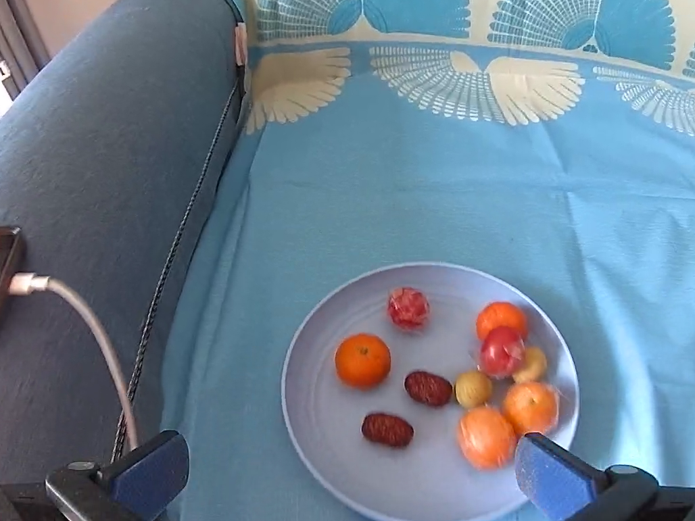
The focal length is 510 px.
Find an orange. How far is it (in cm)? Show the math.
Location: (364, 362)
Edges: (335, 368), (390, 354)
Apparent span = √((390 − 335)² + (368 − 354)²) = 57 px
True span ≈ 3.7 cm
Distance = focal length × true span ÷ apparent span = 510 × 3.7 ÷ 57 = 33.1 cm
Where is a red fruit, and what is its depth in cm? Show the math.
Location: (503, 346)
Edges: (501, 326), (501, 378)
Apparent span = 378 − 326 = 52 px
True span ≈ 3.4 cm
Distance = focal length × true span ÷ apparent span = 510 × 3.4 ÷ 52 = 33.3 cm
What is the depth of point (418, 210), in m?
0.447
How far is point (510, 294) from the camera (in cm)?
36.0
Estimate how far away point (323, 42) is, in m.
0.561
